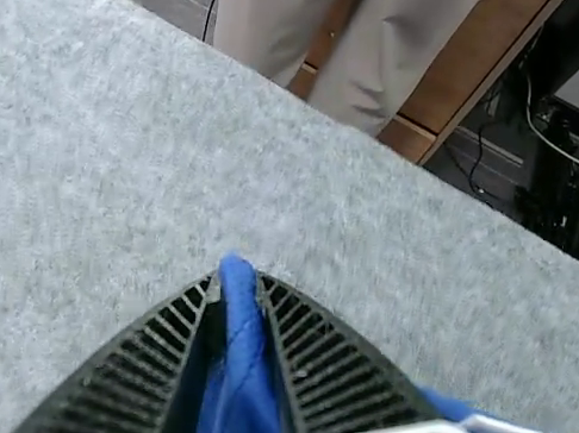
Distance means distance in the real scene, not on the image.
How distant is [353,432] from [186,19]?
1390 mm

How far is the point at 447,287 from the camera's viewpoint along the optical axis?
1.009ft

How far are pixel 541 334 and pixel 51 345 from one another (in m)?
0.252

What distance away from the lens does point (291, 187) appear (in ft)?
1.044

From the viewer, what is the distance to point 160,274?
275 mm

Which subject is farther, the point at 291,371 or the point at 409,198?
the point at 409,198

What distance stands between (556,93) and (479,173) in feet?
0.874

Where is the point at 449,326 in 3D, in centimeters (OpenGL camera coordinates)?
(8.5, -5.8, -29.6)

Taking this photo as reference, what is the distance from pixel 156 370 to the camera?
95mm

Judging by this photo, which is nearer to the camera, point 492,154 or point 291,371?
point 291,371

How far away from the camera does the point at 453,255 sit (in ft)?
1.046

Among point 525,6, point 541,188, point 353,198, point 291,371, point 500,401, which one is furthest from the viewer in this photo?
point 541,188

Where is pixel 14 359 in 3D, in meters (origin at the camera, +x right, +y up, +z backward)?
(-0.123, -0.064, -0.240)

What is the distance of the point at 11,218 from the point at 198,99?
0.131 m

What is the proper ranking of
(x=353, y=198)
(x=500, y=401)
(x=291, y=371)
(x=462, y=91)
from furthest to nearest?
(x=462, y=91), (x=353, y=198), (x=500, y=401), (x=291, y=371)

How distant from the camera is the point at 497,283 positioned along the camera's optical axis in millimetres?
316

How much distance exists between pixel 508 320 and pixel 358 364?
0.775 ft

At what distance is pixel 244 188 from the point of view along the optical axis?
311 millimetres

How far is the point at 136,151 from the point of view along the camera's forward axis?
308mm

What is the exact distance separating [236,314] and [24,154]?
0.222m

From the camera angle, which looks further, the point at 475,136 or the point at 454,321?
the point at 475,136

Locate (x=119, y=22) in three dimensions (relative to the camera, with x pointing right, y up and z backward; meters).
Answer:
(-0.114, 0.131, -0.357)

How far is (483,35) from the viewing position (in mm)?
907
